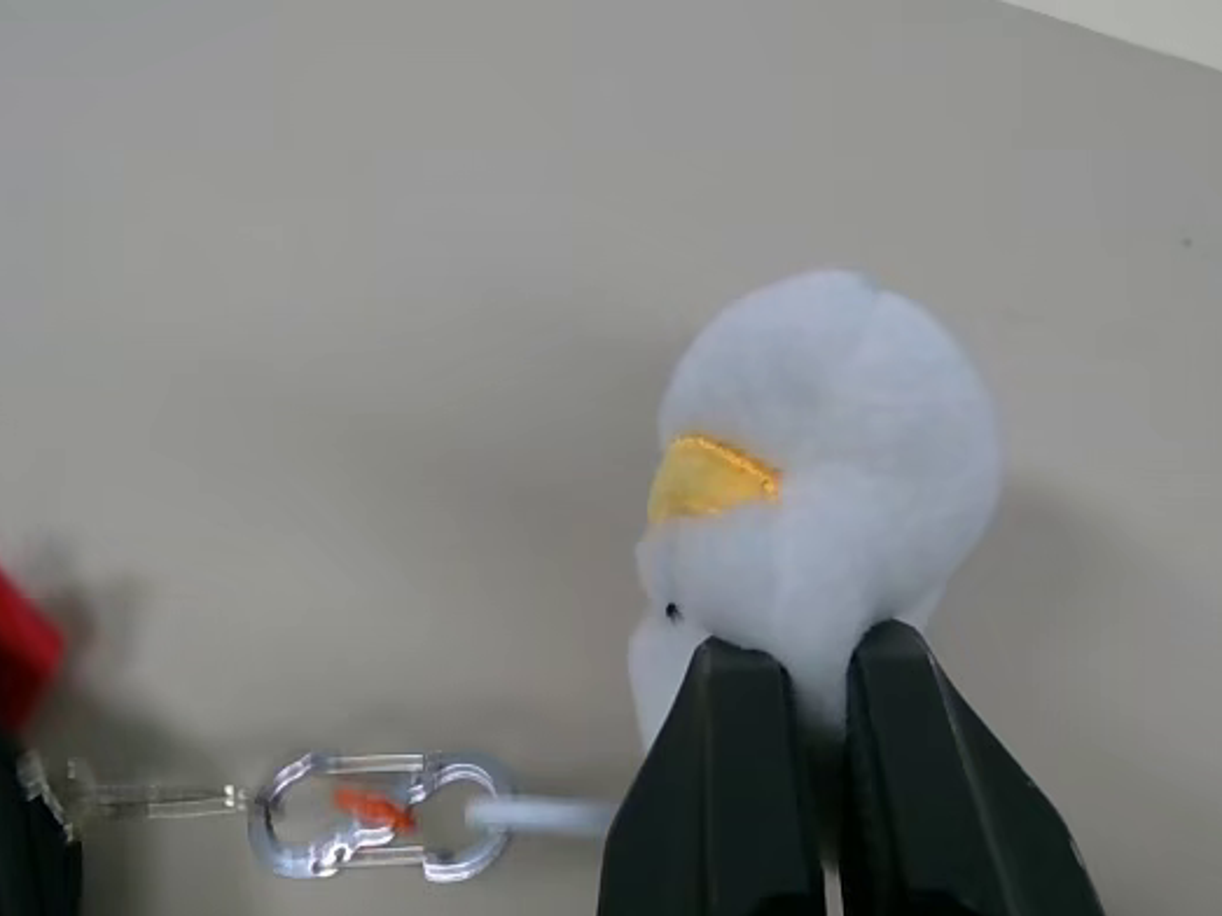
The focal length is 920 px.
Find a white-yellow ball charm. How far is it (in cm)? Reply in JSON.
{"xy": [830, 468], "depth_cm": 8.6}
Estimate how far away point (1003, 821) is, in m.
0.065
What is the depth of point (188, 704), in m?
0.153
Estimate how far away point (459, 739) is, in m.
0.149
